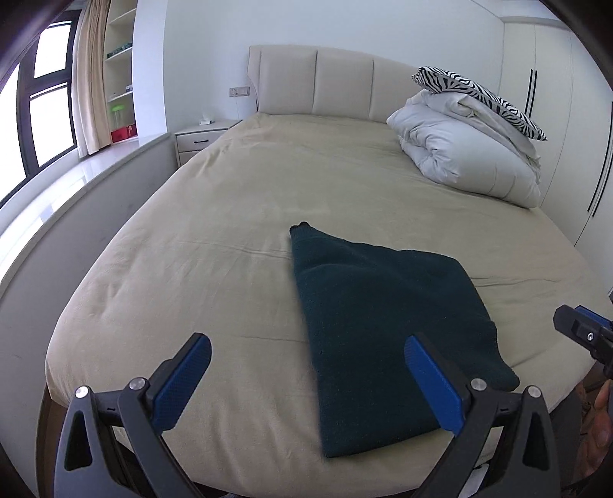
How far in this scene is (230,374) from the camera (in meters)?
0.190

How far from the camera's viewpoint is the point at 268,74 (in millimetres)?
1228

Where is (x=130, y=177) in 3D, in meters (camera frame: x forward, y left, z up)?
(1.017, 1.034, 0.515)

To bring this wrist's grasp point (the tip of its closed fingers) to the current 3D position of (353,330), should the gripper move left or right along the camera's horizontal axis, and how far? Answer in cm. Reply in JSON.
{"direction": "right", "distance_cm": 4.8}

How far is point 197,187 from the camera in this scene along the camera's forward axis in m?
0.459

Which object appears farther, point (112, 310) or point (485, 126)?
point (485, 126)

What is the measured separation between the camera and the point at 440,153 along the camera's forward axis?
55.7 cm

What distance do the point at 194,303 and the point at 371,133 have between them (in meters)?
1.248

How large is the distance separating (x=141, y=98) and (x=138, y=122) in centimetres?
20.6

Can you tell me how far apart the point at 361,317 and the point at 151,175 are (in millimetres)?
1575

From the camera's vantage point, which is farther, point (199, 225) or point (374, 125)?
point (374, 125)

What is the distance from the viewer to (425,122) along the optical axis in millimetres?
611

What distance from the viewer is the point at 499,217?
0.505 m

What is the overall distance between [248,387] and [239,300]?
0.332 feet

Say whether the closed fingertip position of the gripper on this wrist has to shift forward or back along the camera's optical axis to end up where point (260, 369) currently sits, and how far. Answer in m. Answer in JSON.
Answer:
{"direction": "forward", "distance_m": 0.068}

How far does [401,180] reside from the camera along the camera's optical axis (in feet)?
1.910

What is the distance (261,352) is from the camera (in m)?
0.211

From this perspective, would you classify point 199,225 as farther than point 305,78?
No

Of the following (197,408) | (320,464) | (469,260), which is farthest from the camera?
(469,260)

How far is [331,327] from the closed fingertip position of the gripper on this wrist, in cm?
11.0

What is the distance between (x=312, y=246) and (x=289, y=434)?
0.232 m

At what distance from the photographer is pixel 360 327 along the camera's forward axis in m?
0.236

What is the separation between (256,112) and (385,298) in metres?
1.677

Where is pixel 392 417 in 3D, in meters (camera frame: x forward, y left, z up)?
(0.163, -0.074, -0.133)

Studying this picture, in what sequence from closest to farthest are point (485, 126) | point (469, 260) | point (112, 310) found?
point (112, 310) < point (469, 260) < point (485, 126)

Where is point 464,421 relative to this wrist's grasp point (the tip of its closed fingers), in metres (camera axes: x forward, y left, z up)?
(-0.081, -0.051, -0.015)

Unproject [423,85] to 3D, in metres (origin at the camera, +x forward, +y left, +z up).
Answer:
(0.574, -0.416, 0.640)
